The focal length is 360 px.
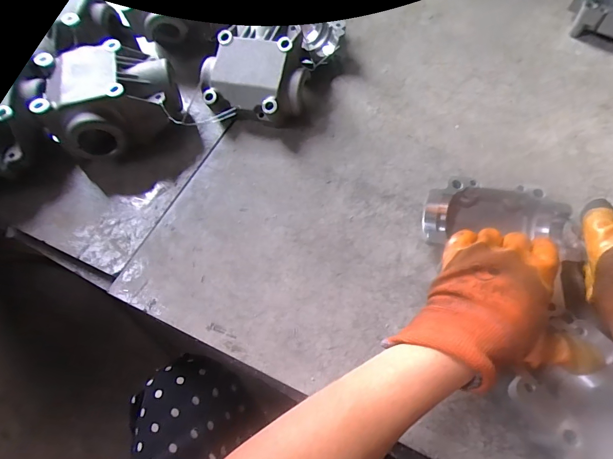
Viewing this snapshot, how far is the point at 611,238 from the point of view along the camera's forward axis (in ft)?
0.976

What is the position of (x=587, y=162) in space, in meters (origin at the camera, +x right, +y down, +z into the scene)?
(0.337, -0.081, 0.430)

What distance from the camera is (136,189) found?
481mm

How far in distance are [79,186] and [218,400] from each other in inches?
12.83

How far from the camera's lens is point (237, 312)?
1.178 feet

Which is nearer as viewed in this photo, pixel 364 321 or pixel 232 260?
pixel 364 321

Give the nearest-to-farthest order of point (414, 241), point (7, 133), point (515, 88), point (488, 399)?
point (488, 399), point (414, 241), point (7, 133), point (515, 88)

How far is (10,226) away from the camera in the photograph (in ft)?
1.516

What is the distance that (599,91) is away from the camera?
486 millimetres

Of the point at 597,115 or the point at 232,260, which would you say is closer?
the point at 232,260

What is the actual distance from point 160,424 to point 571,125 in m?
0.592

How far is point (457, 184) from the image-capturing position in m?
0.372

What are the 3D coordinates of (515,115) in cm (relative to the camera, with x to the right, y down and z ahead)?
(27.3, -14.8, 46.8)

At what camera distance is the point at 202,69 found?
0.472 m

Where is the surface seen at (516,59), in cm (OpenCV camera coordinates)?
(30.5, -24.7, 52.3)

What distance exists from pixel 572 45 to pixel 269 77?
459mm

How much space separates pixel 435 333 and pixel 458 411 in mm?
103

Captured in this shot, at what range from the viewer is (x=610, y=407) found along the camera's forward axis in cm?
29.6

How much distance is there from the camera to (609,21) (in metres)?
0.511

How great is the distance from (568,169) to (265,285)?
378 mm

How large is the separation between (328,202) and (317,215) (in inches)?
0.87

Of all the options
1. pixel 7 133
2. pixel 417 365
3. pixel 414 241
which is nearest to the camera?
pixel 417 365

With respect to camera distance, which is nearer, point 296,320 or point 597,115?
point 296,320
